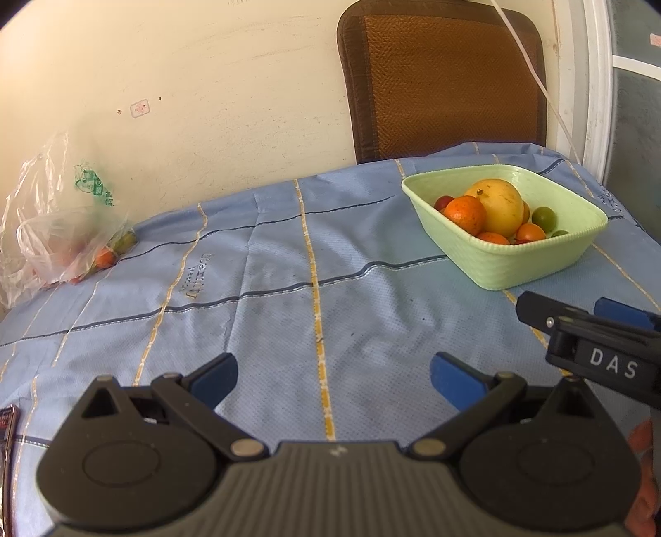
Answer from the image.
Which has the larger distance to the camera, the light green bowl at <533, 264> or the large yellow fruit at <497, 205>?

When the light green bowl at <533, 264> and the large yellow fruit at <497, 205> are compared by camera distance, the farther is the large yellow fruit.

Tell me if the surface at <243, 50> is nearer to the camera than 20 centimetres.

no

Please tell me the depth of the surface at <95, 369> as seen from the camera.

The camera is separated from the surface at <95, 369> by 21.7 centimetres.

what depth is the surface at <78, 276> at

The camera sees the surface at <78, 276> at a depth of 36.2 centimetres.

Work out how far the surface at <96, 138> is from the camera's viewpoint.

Relative to the camera, the surface at <96, 138> sits at a depth of 35.3 centimetres.

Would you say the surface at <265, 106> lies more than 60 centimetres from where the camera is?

no

